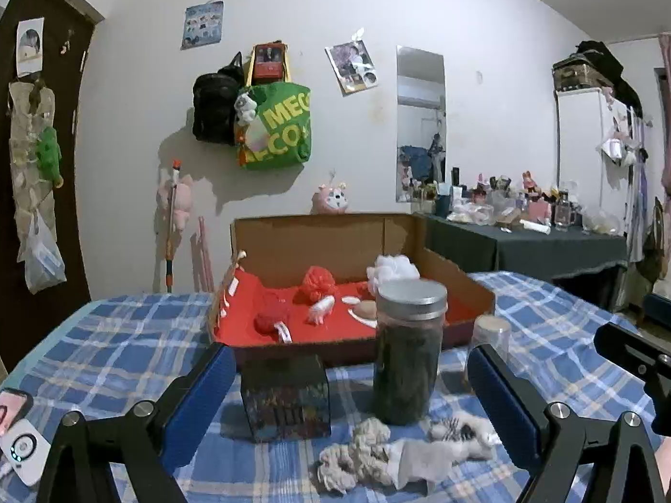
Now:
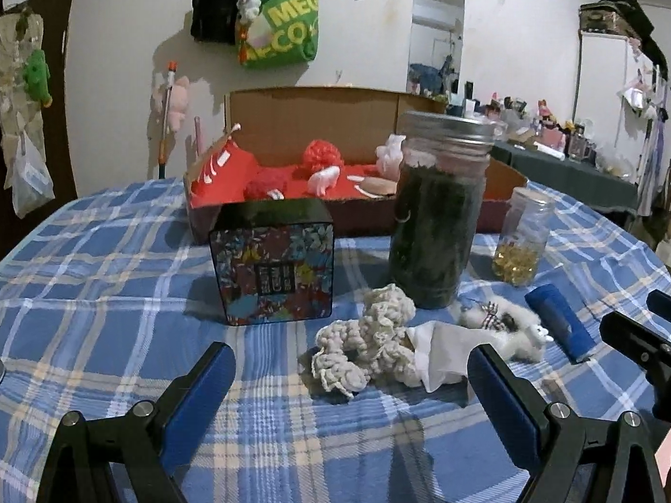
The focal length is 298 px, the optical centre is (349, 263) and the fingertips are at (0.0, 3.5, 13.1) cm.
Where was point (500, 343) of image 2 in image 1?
[456, 451]
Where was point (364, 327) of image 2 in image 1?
[351, 450]
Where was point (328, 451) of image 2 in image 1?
out of view
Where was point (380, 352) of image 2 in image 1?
[362, 465]
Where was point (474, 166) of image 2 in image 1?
[435, 320]
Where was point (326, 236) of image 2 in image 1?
[323, 389]
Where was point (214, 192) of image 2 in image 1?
[229, 324]
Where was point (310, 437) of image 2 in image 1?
out of view
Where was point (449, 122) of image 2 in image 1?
[412, 305]
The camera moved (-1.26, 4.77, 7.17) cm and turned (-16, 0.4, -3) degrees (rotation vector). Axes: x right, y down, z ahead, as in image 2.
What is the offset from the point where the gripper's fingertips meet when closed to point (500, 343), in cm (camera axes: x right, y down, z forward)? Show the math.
Match in image 1: (456, 451)
Lens distortion: noticeable, but triangulation still works here
Without the rotation = (456, 451) rotated by (16, -0.4, 3) degrees = (434, 354)
Parallax in x = 434 - 500 = -66 px
Pixels from centre = 434 - 349 = 85 px
Depth = (focal length × move right - pixels from centre × move ahead) / parallax = (298 × (-1.26) - 85 × 7.17) / (-66) = (-375.48 - 609.45) / (-66) = -984.93 / (-66) = 14.9 cm
Right of the camera ≈ 8.6 cm
Down from the camera ≈ 4.6 cm
Offset = (right, down, depth) - fingertips = (8.6, 4.6, 14.9) - (0.0, 3.5, 13.1) = (8.6, 1.1, 1.8) cm
If I closed now, would that point be between the fingertips? no
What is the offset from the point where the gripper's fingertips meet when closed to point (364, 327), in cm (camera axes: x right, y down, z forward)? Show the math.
Match in image 1: (351, 450)
Lens distortion: noticeable, but triangulation still works here
Without the rotation = (351, 450) rotated by (16, -0.4, 3) degrees = (342, 349)
Parallax in x = 342 - 364 = -22 px
Pixels from centre = 342 - 349 = -7 px
Depth = (focal length × move right - pixels from centre × move ahead) / parallax = (298 × (-1.26) - (-7) × 7.17) / (-22) = (-375.48 - (-50.19)) / (-22) = -325.29 / (-22) = 14.8 cm
Right of the camera = (x - centre x) × depth / focal length = (364 - 349) × 14.8 / 298 = 0.7 cm
Down from the camera = (y - centre y) × depth / focal length = (327 - 263) × 14.8 / 298 = 3.2 cm
Offset = (right, down, depth) - fingertips = (0.7, 3.2, 14.8) - (0.0, 3.5, 13.1) = (0.7, -0.3, 1.7) cm
If I closed now, would that point be between the fingertips? no
